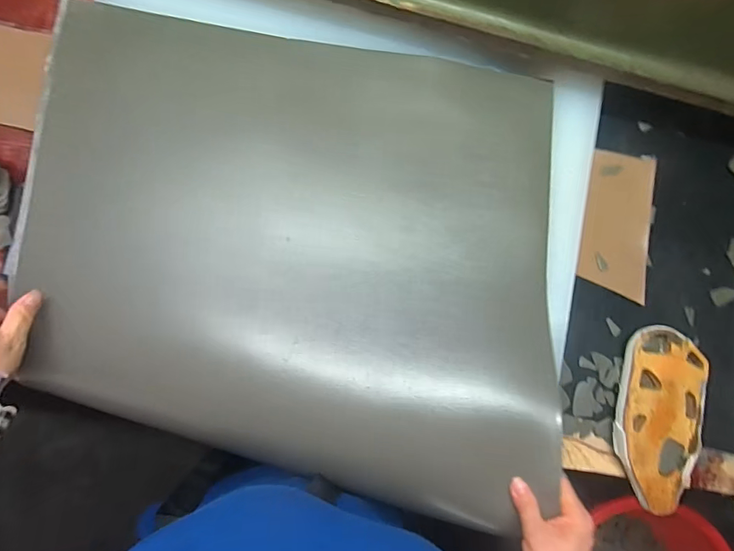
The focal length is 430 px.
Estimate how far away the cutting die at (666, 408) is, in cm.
53.5
